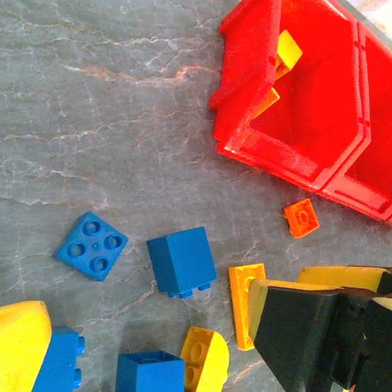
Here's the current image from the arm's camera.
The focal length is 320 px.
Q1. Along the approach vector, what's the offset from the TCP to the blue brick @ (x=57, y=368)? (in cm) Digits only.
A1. 3.6

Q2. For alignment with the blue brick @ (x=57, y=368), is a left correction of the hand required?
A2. Yes.

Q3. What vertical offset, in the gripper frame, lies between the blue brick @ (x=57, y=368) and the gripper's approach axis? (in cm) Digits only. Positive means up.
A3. -7.6

